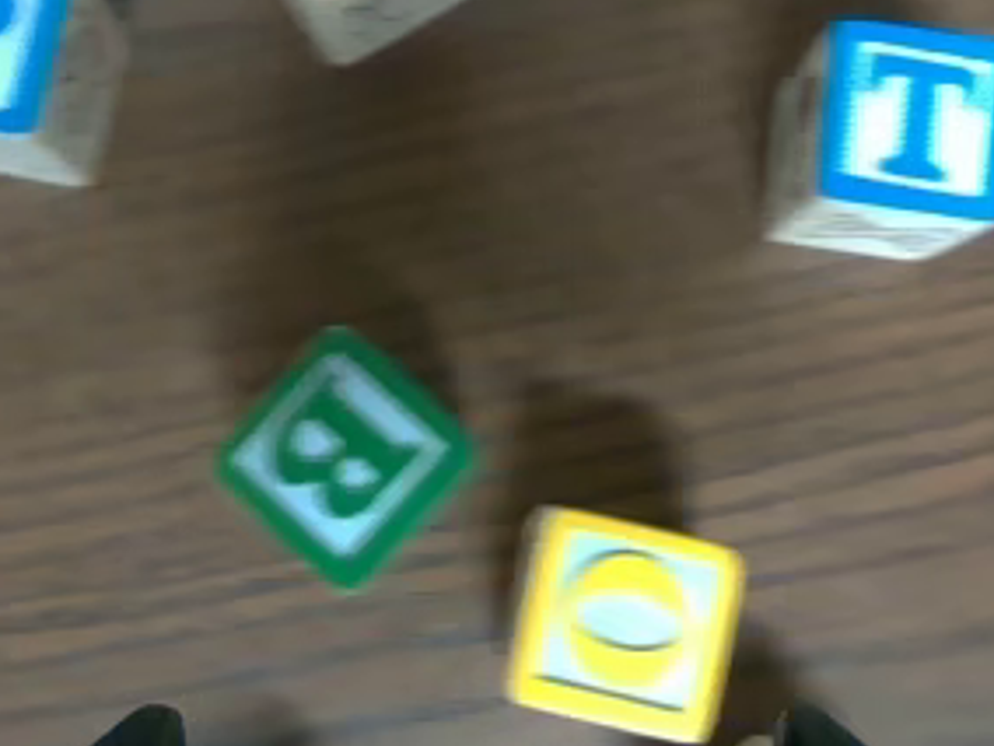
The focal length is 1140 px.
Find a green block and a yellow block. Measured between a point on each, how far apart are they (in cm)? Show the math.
Green block: at (344, 460), depth: about 17.0 cm
Yellow block: at (635, 681), depth: about 16.8 cm
Gap across the image: about 5.4 cm
Depth gap = 17.0 - 16.8 = 0.2 cm
Total distance = sqrt(gap across the image^2 + depth gap^2) = sqrt(5.4^2 + 0.2^2) = 5.4 cm
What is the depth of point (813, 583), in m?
0.200
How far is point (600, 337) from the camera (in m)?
0.204
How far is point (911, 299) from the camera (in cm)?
20.6
